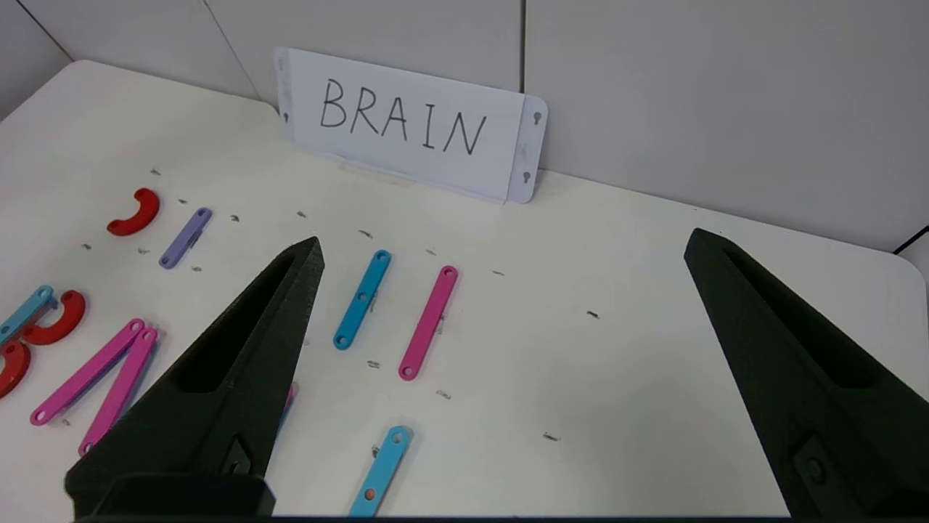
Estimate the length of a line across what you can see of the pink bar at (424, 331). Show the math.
Physical size: about 12.8 cm
Edges: (404, 379), (452, 267)
Size in pixels = sqrt((452 - 404)^2 + (379 - 267)^2) = 122 px
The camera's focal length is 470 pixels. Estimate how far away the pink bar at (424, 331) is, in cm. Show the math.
Distance from the camera = focal length * physical size / size in pixels = 470 * 12.8 / 122 = 49.3 cm
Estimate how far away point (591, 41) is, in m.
0.41
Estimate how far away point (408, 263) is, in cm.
52.2
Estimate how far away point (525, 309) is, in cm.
48.2
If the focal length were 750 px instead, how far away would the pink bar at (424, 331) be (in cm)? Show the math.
Distance from the camera = focal length * physical size / size in pixels = 750 * 12.8 / 122 = 78.7 cm
